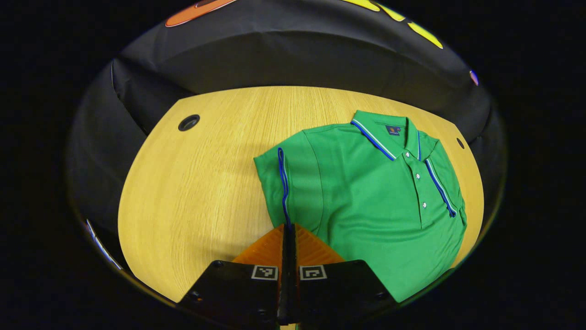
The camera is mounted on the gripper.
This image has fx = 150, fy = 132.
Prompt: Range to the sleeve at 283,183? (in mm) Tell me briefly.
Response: Maybe 169 mm.

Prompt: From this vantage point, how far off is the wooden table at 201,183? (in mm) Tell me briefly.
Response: Somewhere near 171 mm.

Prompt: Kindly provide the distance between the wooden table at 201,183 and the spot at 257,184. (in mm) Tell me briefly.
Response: approx 81 mm

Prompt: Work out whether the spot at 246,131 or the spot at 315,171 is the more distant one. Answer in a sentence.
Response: The spot at 246,131 is deeper.

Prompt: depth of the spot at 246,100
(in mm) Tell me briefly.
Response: Roughly 278 mm from the viewpoint.

